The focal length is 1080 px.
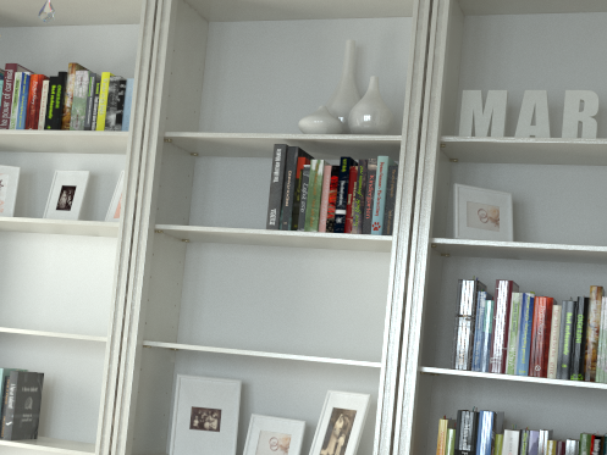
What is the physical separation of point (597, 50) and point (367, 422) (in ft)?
4.84

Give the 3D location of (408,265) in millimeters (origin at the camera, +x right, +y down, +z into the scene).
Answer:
(330, 121, 3443)

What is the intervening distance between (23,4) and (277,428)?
1884 millimetres

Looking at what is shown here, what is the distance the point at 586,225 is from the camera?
11.9ft

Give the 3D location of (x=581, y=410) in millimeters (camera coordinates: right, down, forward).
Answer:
(906, 598, 3553)

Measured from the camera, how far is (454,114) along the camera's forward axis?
3814 mm

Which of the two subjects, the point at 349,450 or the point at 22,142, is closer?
the point at 349,450

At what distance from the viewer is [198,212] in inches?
161

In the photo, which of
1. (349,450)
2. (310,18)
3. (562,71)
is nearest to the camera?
(349,450)

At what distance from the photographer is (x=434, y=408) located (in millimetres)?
3697

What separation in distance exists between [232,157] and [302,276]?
20.9 inches

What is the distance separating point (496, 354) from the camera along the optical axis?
11.1 ft

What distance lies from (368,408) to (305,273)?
600 millimetres

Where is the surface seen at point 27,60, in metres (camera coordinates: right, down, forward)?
(-1.13, -0.68, 4.42)

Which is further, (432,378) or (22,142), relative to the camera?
(22,142)

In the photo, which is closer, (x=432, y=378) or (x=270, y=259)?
(x=432, y=378)

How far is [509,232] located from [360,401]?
0.73m

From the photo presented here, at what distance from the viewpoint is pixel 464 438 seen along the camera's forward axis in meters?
3.35

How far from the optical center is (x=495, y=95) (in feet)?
11.7

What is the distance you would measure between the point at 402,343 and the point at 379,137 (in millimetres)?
675

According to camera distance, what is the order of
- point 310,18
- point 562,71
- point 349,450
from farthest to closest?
point 310,18
point 562,71
point 349,450

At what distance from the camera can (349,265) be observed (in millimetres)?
3867

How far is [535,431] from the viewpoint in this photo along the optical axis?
330cm
